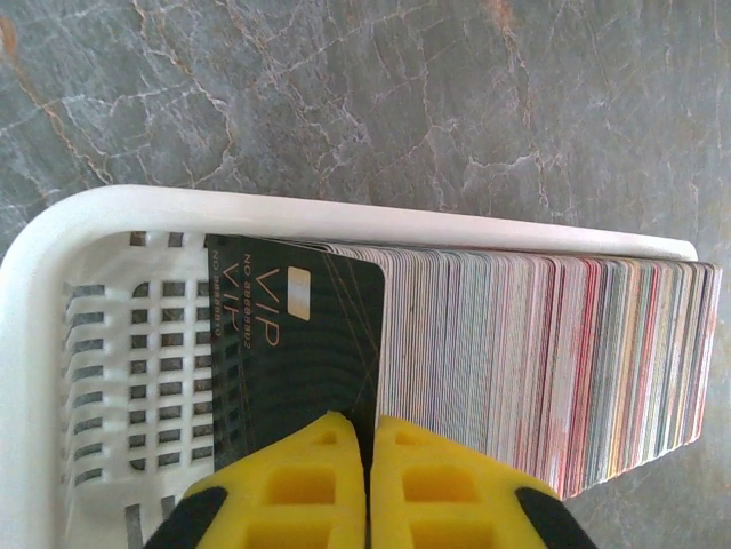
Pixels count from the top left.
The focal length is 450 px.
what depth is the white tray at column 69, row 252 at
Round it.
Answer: 8 centimeters
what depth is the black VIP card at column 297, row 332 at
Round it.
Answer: 10 centimeters
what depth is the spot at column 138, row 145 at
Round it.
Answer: 12 centimeters
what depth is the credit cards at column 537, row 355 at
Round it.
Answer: 13 centimeters
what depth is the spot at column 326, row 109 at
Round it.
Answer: 15 centimeters
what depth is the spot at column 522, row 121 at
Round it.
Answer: 20 centimeters
